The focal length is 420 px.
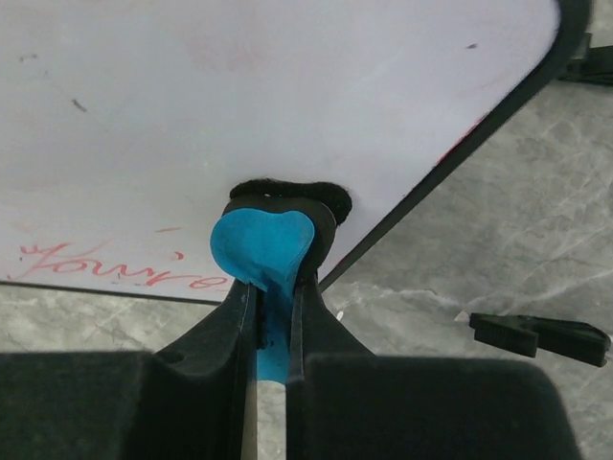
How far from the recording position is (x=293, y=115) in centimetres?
10.0

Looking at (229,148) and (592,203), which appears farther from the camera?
(592,203)

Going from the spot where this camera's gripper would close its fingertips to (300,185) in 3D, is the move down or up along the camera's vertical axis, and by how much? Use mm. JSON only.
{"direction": "up", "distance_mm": 31}

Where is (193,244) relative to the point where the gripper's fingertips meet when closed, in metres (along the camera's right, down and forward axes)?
(-0.037, -0.012, 0.021)

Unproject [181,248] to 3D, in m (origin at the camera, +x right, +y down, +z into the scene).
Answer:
(-0.052, 0.008, 0.172)

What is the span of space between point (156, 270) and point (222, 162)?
0.317 feet

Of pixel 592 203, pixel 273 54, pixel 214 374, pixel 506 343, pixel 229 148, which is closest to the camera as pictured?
pixel 214 374

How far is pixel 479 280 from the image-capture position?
0.250 meters

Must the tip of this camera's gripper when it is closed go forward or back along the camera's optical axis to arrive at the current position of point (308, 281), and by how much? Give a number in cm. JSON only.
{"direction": "back", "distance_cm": 2.4}

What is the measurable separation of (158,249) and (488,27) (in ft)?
0.469

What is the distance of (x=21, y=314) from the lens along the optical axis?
24.7cm

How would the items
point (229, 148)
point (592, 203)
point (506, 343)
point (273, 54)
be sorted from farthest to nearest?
point (592, 203)
point (506, 343)
point (229, 148)
point (273, 54)

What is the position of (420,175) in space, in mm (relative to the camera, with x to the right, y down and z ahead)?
(32, -15, 119)

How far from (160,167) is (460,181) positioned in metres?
0.180

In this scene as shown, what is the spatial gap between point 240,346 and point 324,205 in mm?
56

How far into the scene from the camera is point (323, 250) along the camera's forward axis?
4.72 inches

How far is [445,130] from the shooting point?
102 mm

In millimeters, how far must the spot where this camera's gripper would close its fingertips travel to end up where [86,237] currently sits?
82

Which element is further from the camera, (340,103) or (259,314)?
(259,314)

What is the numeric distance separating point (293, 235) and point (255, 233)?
0.037 ft

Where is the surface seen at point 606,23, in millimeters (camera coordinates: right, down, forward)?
(170, -117, 236)

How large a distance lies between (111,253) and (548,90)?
0.249 m

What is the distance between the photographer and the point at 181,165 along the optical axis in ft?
0.397

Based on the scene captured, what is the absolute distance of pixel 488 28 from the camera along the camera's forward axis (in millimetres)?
79

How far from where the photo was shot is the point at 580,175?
245mm

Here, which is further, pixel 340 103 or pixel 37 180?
pixel 37 180

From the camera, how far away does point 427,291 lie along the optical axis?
250mm
